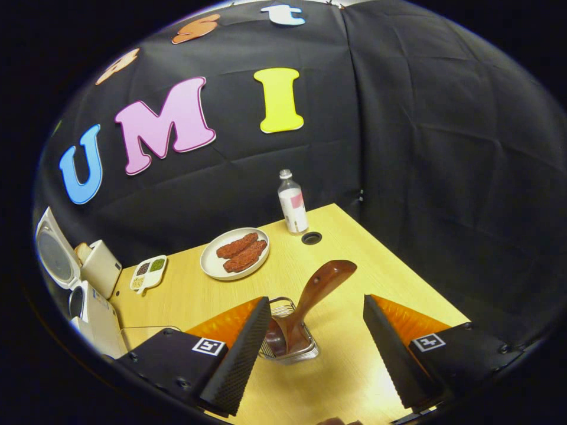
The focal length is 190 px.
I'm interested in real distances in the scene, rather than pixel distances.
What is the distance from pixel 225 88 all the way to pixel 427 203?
862mm

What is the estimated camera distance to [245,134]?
58.1cm

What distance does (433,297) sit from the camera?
0.743ft

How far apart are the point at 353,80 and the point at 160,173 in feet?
2.797

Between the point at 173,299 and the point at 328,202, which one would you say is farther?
the point at 328,202

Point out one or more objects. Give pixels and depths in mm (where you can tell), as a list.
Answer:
- wooden spoon (318, 288)
- wire chopstick holder (290, 348)
- cooker (93, 313)
- bottle (293, 203): 460 mm
- wooden table (349, 377)
- toaster (99, 262)

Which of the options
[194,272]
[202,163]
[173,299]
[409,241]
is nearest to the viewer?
[173,299]

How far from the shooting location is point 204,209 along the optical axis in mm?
640

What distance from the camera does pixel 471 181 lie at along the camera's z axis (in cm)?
37.0

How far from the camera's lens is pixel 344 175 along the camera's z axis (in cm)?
77.9

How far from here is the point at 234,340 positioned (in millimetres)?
79

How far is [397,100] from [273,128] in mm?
482

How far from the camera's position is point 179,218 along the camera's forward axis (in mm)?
619

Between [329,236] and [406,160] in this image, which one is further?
[406,160]

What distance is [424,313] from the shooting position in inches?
8.21

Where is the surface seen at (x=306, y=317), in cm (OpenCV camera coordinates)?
(3.3, 20.9, 28.2)

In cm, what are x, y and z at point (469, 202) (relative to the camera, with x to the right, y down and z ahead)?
(60.9, -4.7, 39.6)

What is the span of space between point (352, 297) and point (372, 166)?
638 millimetres
